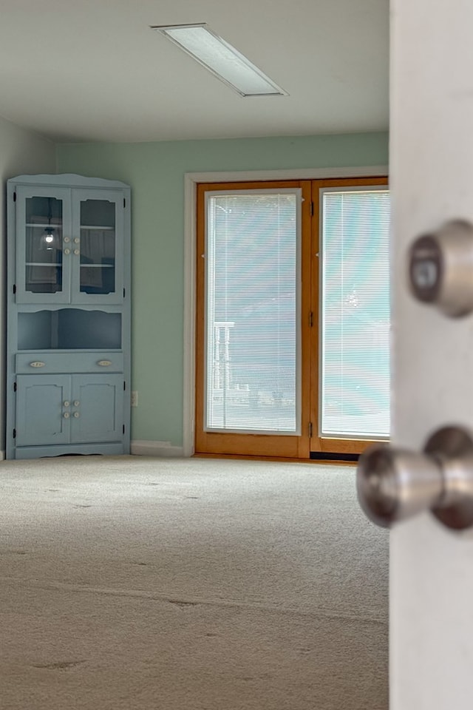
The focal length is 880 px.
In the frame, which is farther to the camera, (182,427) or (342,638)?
(182,427)

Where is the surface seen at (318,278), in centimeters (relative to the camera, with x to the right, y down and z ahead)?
(60, -55, 633)

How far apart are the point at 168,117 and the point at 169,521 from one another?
294cm

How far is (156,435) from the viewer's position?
6.60 metres

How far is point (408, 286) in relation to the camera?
0.36m

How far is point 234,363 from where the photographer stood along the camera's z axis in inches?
255

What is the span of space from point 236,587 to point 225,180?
398 centimetres

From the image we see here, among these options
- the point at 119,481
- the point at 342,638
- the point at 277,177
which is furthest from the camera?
the point at 277,177

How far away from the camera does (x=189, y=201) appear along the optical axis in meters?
6.51

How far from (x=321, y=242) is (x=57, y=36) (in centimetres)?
263

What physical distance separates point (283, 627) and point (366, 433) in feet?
12.2

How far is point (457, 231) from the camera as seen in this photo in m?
0.35

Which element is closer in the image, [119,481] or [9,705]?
[9,705]

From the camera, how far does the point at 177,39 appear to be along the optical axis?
430 centimetres

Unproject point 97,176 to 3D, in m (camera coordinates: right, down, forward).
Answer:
(-1.06, -1.37, 6.71)

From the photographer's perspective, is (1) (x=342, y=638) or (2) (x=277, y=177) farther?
(2) (x=277, y=177)

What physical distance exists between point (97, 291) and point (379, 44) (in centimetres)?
296

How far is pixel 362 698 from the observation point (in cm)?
217

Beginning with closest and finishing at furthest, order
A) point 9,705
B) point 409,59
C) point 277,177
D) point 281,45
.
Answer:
point 409,59 → point 9,705 → point 281,45 → point 277,177

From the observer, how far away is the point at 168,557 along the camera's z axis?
348 centimetres

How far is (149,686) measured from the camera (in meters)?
2.25

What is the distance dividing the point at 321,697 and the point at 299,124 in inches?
179

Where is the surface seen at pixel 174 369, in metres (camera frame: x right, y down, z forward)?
(-0.46, 0.11, 6.57)
